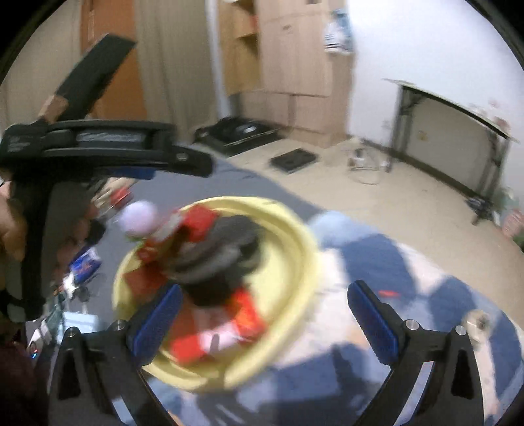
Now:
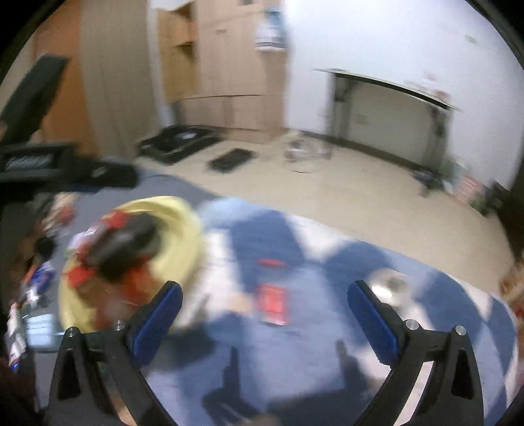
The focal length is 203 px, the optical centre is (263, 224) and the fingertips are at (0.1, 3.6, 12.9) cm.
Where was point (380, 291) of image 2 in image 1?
[470, 328]
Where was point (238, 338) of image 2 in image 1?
[358, 374]
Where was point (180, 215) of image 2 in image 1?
[291, 227]
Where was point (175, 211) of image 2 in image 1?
[284, 222]
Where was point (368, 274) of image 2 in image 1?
[463, 311]
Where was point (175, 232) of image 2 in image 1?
[279, 244]
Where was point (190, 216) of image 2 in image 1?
[302, 230]
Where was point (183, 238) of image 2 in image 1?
[289, 253]
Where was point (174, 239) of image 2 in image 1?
[275, 251]
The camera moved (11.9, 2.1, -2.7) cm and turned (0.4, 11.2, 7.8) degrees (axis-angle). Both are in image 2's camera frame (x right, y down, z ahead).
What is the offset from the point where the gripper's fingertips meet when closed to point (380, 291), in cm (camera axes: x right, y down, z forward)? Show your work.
Same point in image 1: (470, 328)
Lens distortion: too large to triangulate
Depth ≈ 21.0 cm
Right of the camera ≈ 14.5 cm
Down from the camera ≈ 8.2 cm
From the fingertips = (right, down, depth) − fingertips = (14.5, 8.2, 21.0) − (0.1, 3.6, 12.9) = (14.4, 4.6, 8.1) cm
Between the fingers? no
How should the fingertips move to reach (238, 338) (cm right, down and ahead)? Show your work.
Same point in image 1: (358, 374)
Lens distortion: too large to triangulate
Depth ≈ 20.8 cm
Right of the camera ≈ -2.9 cm
Down from the camera ≈ 13.3 cm
From the fingertips = (right, down, depth) − fingertips = (-2.9, 13.3, 20.8) − (0.1, 3.6, 12.9) = (-3.0, 9.7, 7.9) cm
Between the fingers? no
